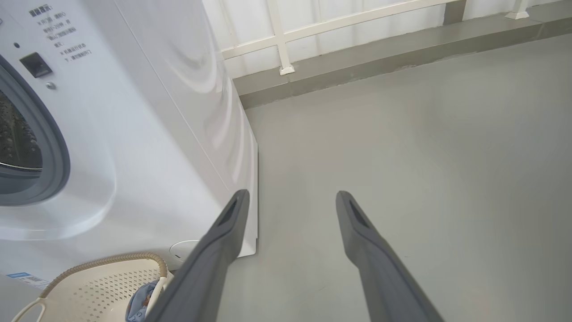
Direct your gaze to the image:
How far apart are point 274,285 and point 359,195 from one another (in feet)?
0.907

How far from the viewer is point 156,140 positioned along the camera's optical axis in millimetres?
264

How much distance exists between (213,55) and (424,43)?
917 millimetres

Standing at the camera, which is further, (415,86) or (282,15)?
(282,15)

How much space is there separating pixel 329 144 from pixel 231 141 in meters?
0.339

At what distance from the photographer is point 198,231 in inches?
15.57

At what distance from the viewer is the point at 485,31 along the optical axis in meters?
0.868

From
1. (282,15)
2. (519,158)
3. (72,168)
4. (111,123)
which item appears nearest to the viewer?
(111,123)

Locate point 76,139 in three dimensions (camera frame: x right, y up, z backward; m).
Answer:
(-0.263, 0.024, -0.272)

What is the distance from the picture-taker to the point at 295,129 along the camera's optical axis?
81.7cm

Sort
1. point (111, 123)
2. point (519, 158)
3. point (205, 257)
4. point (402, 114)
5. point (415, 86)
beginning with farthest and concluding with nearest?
point (415, 86)
point (402, 114)
point (519, 158)
point (111, 123)
point (205, 257)

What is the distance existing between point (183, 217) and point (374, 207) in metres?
0.395

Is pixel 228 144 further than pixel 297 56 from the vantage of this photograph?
No

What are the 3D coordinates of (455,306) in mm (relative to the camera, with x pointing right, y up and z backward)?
(270, -233, -338)

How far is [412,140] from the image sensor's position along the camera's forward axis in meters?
0.630

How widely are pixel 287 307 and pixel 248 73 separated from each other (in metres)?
1.001

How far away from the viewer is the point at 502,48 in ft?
2.892

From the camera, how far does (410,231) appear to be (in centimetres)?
44.3

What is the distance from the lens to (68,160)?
0.293 meters

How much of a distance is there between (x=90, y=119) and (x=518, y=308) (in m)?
0.643

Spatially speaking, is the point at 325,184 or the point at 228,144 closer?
the point at 228,144

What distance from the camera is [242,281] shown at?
453 mm

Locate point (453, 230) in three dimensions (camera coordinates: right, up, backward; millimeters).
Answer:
(327, -140, -423)
